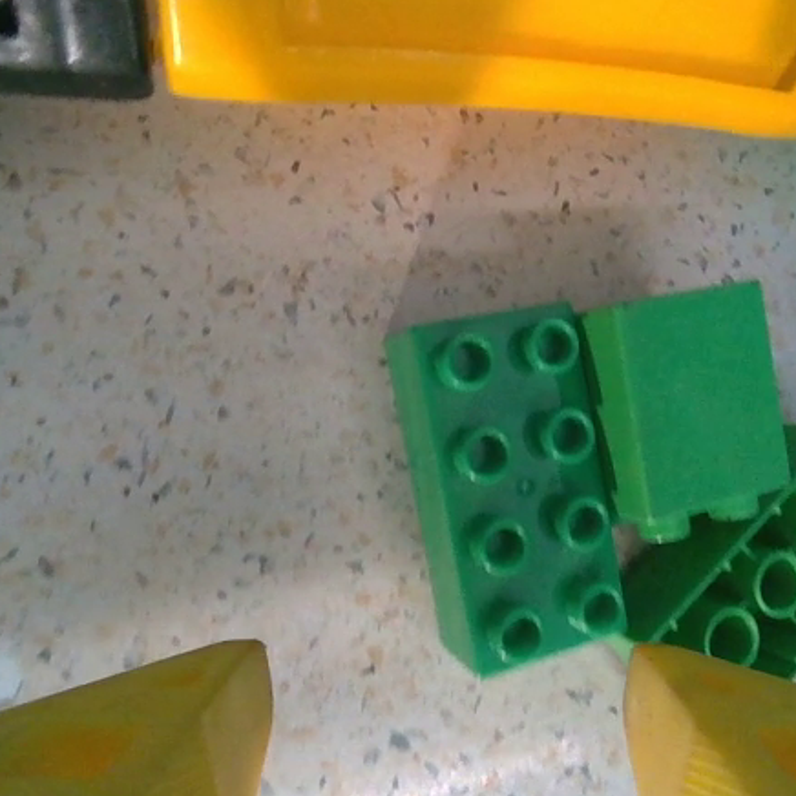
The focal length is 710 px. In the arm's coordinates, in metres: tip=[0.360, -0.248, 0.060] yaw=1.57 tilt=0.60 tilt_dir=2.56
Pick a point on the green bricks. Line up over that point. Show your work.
Green bricks: at (519, 486)
Going straight down, the gripper lands at: (361, 603)
Offset right in the picture ≈ 0.024 m
Offset up in the picture ≈ 0.023 m
Picture right, in the arm's axes = (cos(yaw), sin(yaw)) = (cos(1.57), sin(1.57)) = (0.001, 1.000)
Picture up, in the arm's axes = (-sin(yaw), cos(yaw)) = (-1.000, 0.001)
Move = offset right × picture right + offset up × picture up = 0.024 × (0.001, 1.000) + 0.023 × (-1.000, 0.001) = (-0.023, 0.024) m
Target = tip + move = (0.360, -0.248) + (-0.023, 0.024) = (0.337, -0.224) m
Length of the move = √((-0.023)² + 0.024²) = 0.033 m
Lined up before moving (within 0.02 m)? 0.033 ≥ 0.02, so no
